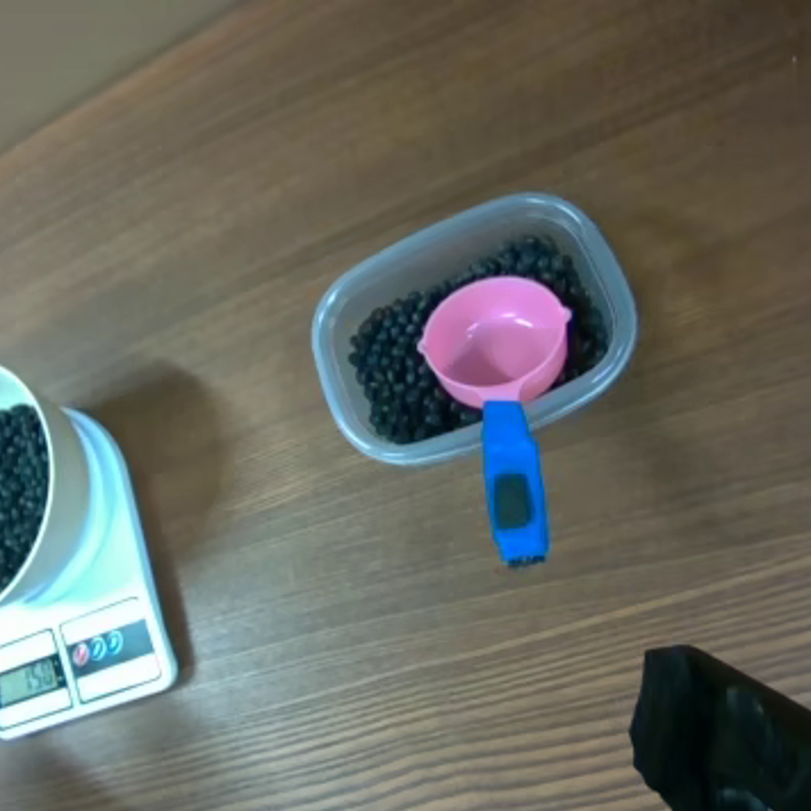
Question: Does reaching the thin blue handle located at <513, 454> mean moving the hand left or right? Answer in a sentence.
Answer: Relative to the end effector, the thin blue handle located at <513, 454> falls on the right.

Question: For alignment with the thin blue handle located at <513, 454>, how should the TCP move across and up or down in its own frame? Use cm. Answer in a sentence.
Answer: To center the thin blue handle located at <513, 454> on the tool axis, the gripper moves 9.8 cm right and 9.2 cm down.

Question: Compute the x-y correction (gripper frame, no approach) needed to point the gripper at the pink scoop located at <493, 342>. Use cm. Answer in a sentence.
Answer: To line the gripper up with the pink scoop located at <493, 342> in its own frame, it should move 10.6 cm right and 6.7 cm down.

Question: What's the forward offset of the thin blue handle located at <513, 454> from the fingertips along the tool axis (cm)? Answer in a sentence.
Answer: The axial distance from the jaws to the thin blue handle located at <513, 454> is 23.4 cm.

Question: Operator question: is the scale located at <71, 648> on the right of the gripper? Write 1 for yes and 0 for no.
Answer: 0

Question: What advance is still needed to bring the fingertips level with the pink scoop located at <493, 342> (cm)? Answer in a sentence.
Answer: The approach-axis offset between the TCP and the pink scoop located at <493, 342> is 32.1 cm.

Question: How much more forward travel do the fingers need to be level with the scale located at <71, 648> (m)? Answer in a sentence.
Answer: For the fingertips to be even with the scale located at <71, 648>, the arm must advance 0.312 m.

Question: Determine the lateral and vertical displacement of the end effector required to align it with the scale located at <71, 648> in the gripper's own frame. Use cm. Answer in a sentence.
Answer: The sideways and vertical offset from the gripper's axis to the scale located at <71, 648> is 15.6 cm left and 28.2 cm down.

